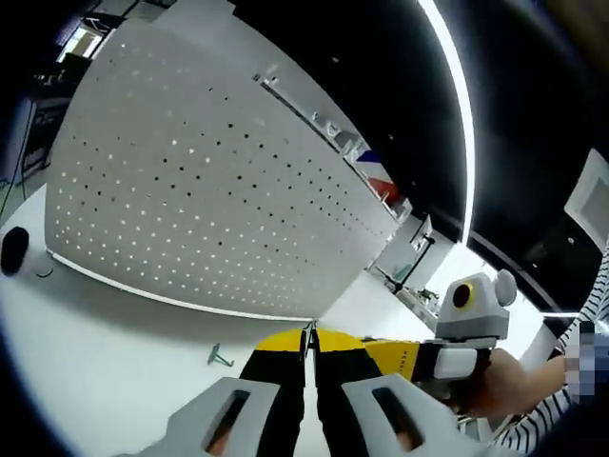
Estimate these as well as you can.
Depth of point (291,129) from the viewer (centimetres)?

25.5 centimetres

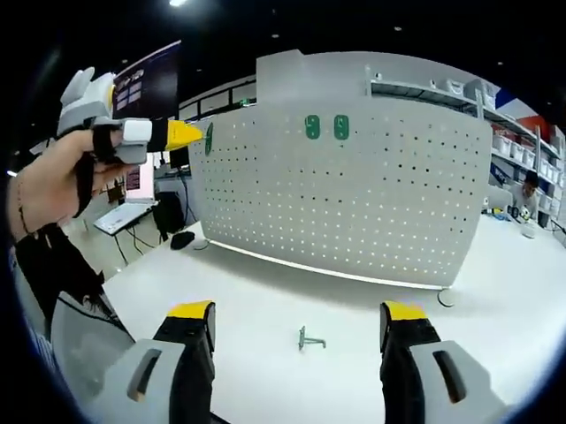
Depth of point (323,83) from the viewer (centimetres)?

226.6 centimetres

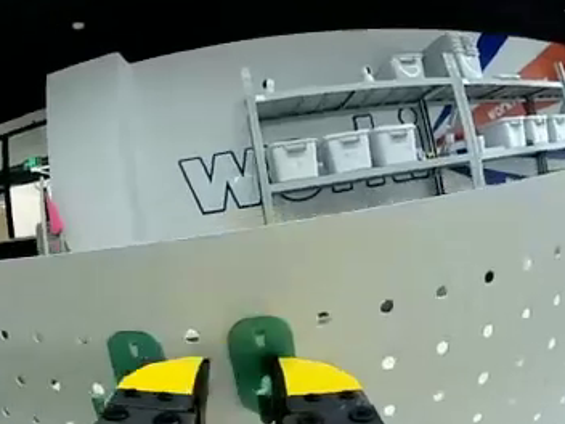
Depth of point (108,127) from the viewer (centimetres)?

239.0 centimetres

